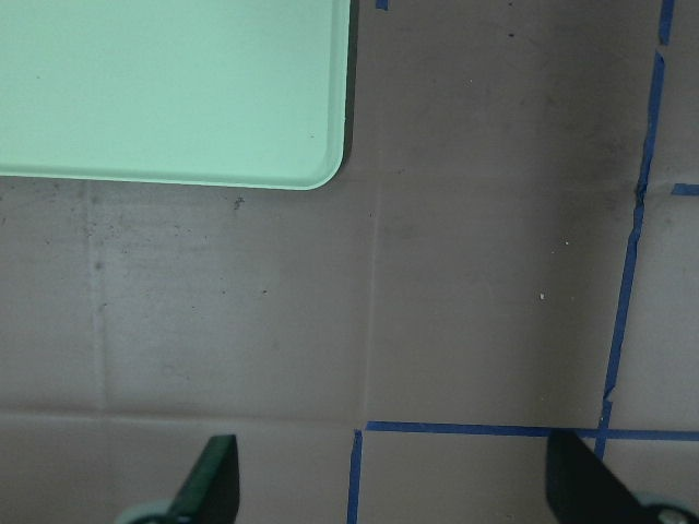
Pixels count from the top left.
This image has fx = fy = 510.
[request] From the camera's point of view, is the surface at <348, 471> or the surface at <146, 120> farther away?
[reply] the surface at <348, 471>
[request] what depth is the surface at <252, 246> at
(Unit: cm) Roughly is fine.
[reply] 45 centimeters
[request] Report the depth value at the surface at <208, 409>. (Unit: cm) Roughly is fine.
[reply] 48 centimeters
